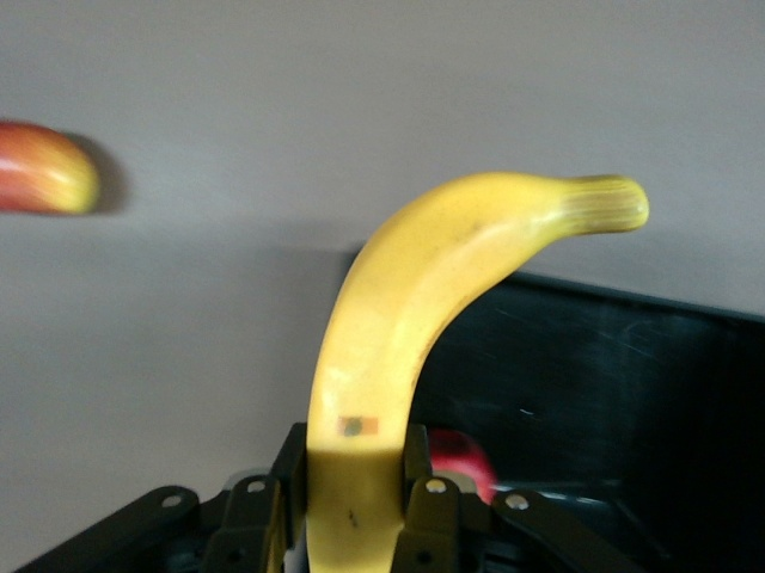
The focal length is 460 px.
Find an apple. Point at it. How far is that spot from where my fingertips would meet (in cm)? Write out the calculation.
Where the fingertips would meet: pixel (357, 466), depth ≈ 16.4 cm
Apple: pixel (49, 176), depth ≈ 31.3 cm
Forward = object depth - fingertip depth = 31.3 - 16.4 = 14.9 cm
Right of the fingertips ≈ -21.9 cm
Down from the fingertips ≈ -14.1 cm
Distance = √(forward² + right² + down²) = √(14.9² + (-21.9)² + (-14.1)²) = 30.0 cm
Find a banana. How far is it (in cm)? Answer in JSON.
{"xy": [460, 238], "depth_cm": 13.6}
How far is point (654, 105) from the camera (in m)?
0.346
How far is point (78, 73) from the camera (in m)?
0.348
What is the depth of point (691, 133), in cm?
34.9
